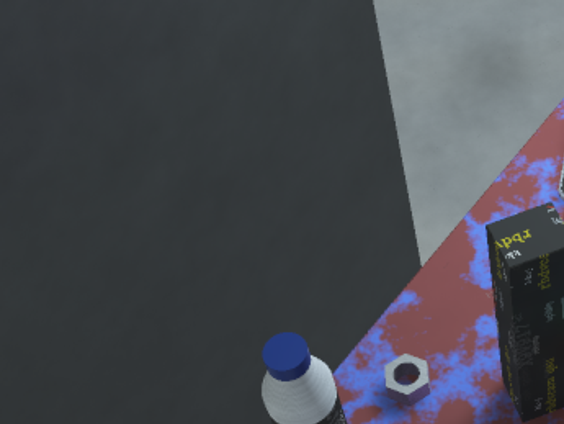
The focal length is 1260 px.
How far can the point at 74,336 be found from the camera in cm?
116.7

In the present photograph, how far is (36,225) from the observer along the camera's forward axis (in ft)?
3.515

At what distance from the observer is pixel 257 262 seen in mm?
1357

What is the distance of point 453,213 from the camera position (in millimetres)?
2183

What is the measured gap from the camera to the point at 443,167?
2.255 metres
